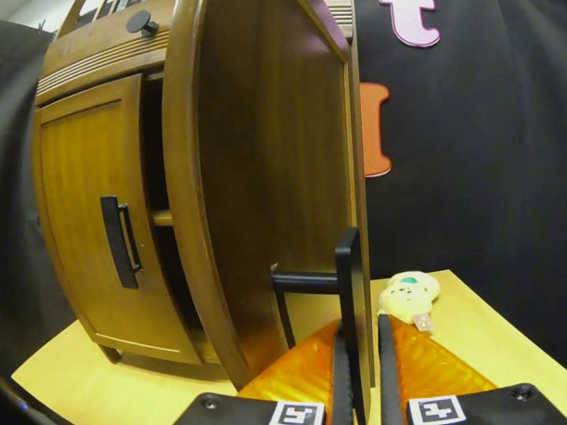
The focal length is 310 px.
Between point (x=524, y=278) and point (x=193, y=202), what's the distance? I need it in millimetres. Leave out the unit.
1050
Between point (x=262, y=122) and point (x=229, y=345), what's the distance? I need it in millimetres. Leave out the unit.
118
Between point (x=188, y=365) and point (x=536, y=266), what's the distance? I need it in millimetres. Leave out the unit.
1027
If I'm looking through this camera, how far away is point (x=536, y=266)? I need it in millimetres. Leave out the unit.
667
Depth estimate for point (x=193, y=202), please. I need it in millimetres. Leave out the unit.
102
